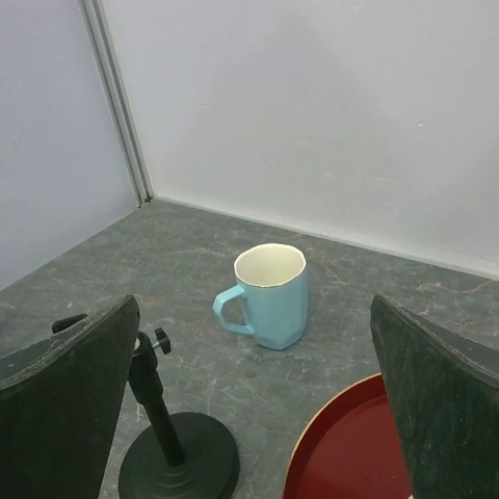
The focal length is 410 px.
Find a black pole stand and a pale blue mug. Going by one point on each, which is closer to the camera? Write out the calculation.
Black pole stand: at (179, 457), depth ~ 36.7 cm
Pale blue mug: at (267, 295), depth ~ 43.5 cm
Compare the depths: 36.7 < 43.5
Closer: black pole stand
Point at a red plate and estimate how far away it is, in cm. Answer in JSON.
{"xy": [345, 457], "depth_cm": 37.5}
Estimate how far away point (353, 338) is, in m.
0.503
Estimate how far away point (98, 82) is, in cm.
81.1
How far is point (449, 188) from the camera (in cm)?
57.4
